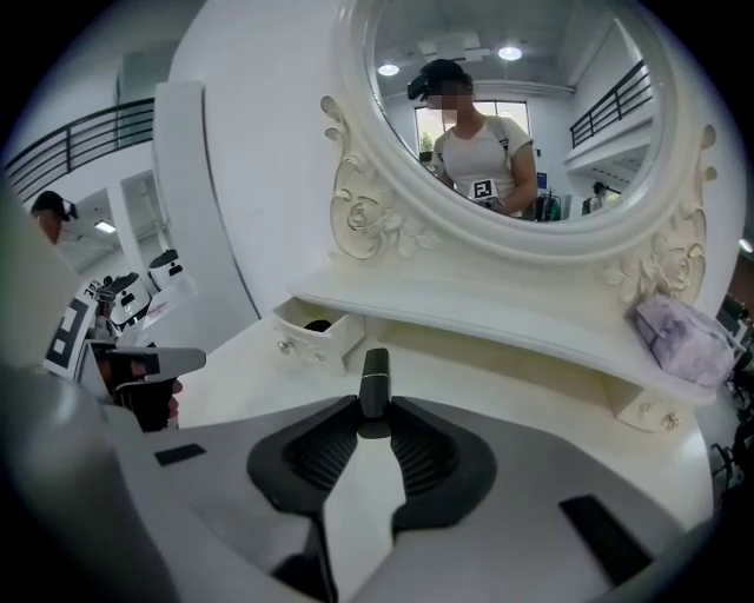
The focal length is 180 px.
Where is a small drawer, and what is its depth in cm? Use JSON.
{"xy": [323, 350], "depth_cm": 21.1}
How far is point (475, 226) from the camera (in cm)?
19.9
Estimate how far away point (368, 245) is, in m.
0.310
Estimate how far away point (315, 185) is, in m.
0.339
